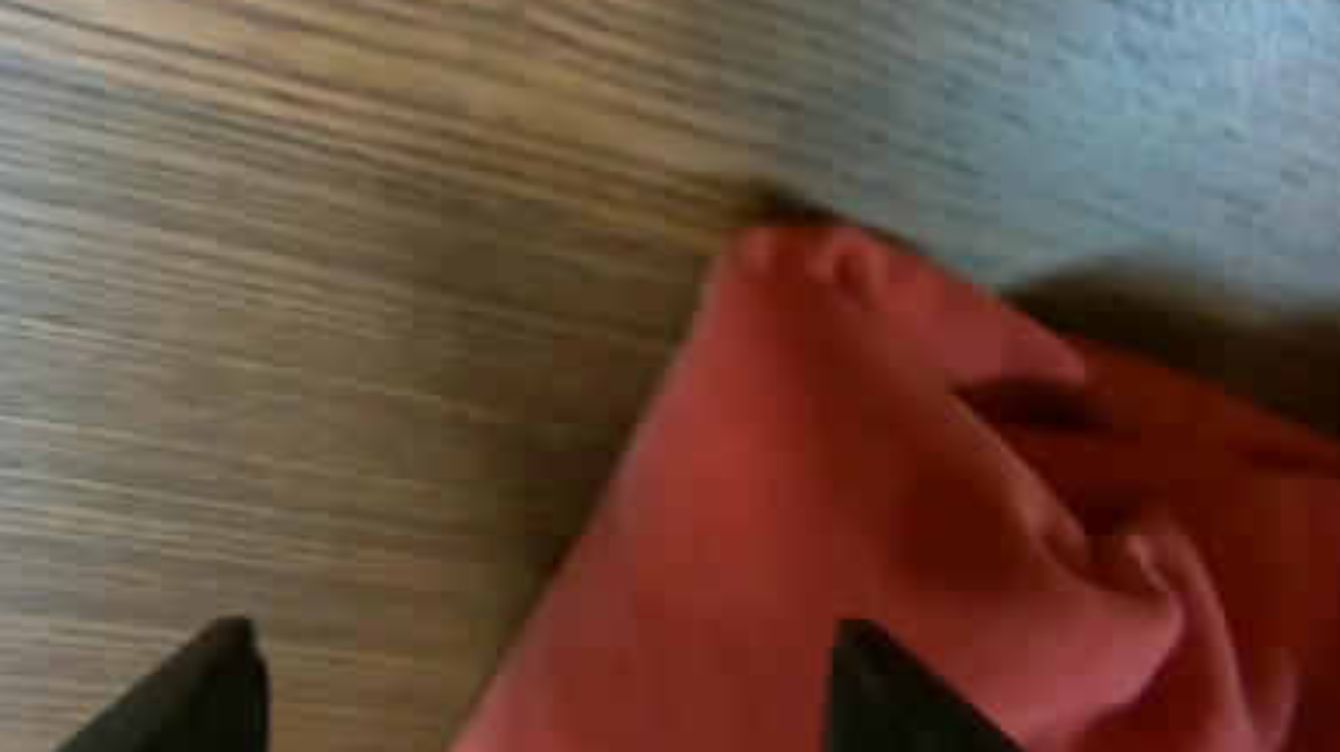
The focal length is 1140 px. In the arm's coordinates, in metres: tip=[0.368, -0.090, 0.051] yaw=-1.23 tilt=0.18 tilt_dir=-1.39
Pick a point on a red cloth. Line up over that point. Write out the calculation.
Red cloth: at (1317, 655)
Going straight down, the gripper lands at: (464, 308)
Gap right in the picture ≈ 0.106 m
Gap up in the picture ≈ -0.039 m
Picture right, in the arm's axes = (cos(yaw), sin(yaw)) = (cos(-1.23), sin(-1.23)) = (0.334, -0.942)
Picture up, in the arm's axes = (-sin(yaw), cos(yaw)) = (0.942, 0.334)
Move = gap right * picture right + gap up * picture up = 0.106 * (0.334, -0.942) + (-0.039) * (0.942, 0.334) = (-0.001, -0.113) m
New position = tip + move = (0.368, -0.090) + (-0.001, -0.113) = (0.367, -0.203) m
Distance to move = sqrt((-0.001)^2 + (-0.113)^2) = 0.113 m
Lined up before moving (within 0.02 m)? 0.113 >= 0.02, so no
